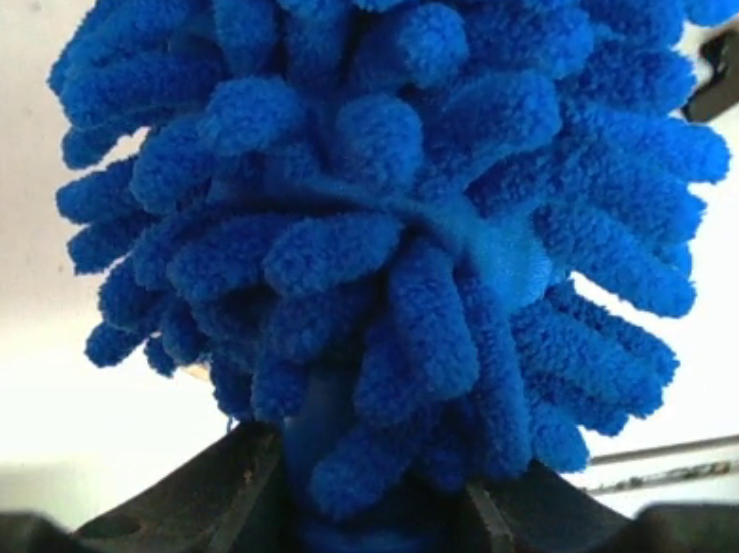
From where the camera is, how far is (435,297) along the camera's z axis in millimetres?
89

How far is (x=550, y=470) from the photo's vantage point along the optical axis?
95mm

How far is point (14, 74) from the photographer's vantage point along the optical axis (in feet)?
1.258

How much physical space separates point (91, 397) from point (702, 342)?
361 millimetres

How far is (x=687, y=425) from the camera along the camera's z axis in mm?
454

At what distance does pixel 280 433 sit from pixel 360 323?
0.073 feet

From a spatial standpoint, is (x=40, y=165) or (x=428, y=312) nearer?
(x=428, y=312)

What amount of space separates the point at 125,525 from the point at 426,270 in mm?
44

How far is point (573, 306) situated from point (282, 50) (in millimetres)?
53

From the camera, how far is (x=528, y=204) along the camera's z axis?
0.312 feet

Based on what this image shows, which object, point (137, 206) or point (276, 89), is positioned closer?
point (276, 89)

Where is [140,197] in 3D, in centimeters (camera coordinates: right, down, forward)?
(-3.0, -1.0, 9.8)

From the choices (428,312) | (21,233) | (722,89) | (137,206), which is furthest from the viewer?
(722,89)

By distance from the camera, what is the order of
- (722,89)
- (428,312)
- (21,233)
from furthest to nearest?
(722,89) → (21,233) → (428,312)

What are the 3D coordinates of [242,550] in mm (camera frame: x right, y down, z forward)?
(-13, 28, 74)

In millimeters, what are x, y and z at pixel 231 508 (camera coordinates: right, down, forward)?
(-15, 26, 82)

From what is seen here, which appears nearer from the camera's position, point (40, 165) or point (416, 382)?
point (416, 382)

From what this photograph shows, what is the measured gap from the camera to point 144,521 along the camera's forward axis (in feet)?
0.253

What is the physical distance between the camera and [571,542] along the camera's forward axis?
2.70 inches

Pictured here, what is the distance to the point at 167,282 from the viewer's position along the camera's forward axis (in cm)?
10.4

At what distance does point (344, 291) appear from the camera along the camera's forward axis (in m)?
0.094

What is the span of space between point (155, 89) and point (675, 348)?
0.423m
